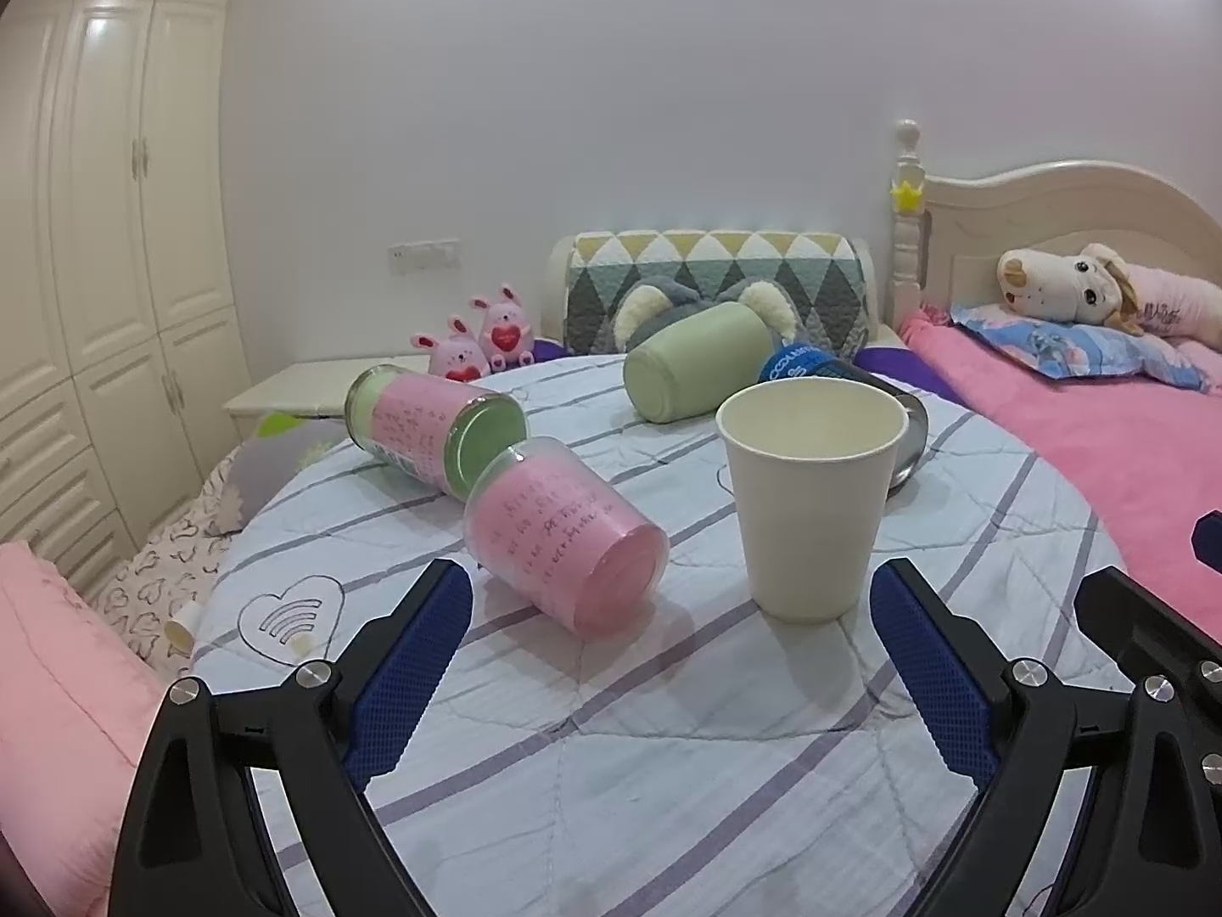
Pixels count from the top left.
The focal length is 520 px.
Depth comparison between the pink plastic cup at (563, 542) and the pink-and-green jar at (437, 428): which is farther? It would be the pink-and-green jar.
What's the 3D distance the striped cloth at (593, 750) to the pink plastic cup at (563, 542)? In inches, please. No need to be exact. approx 3 in
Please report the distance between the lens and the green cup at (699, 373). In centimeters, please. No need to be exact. Close to 38 cm.
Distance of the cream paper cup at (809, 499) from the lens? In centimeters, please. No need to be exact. I'd estimate 17 cm.
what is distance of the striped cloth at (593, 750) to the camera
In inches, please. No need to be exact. It's roughly 6 in from the lens.
